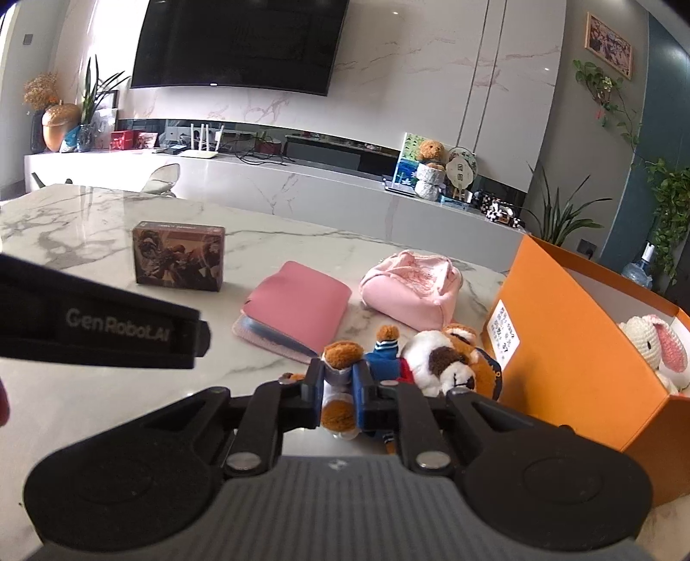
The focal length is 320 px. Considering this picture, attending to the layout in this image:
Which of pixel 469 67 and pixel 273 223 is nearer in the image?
pixel 273 223

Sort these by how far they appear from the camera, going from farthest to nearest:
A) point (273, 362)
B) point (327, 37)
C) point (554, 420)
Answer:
point (327, 37) → point (273, 362) → point (554, 420)

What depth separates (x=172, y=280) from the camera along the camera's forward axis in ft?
0.907

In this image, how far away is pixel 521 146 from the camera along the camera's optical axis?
1471 mm

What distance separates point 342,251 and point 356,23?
1576mm

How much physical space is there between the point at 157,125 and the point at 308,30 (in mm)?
1081

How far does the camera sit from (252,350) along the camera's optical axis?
0.776 feet

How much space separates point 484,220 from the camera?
1.448m

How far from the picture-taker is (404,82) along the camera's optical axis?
4.592ft

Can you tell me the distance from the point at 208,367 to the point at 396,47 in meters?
1.753

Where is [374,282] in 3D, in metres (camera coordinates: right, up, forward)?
(0.033, 0.008, 0.307)

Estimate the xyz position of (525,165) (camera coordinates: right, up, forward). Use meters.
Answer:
(1.059, 0.713, 1.518)

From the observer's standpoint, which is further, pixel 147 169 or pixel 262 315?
pixel 147 169

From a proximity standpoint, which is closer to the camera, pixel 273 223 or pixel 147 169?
pixel 273 223

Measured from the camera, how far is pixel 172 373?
19.5 cm

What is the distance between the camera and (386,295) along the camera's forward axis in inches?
11.78

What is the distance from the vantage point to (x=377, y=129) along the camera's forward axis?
153.8 centimetres

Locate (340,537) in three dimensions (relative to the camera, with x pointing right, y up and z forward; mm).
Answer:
(0, -39, 41)

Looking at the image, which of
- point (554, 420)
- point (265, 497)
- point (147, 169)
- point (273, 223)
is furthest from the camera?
point (147, 169)

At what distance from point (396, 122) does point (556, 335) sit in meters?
1.619

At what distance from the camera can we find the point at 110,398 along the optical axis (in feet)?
0.530

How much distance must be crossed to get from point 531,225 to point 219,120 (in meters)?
1.933

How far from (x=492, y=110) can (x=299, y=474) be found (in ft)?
6.164
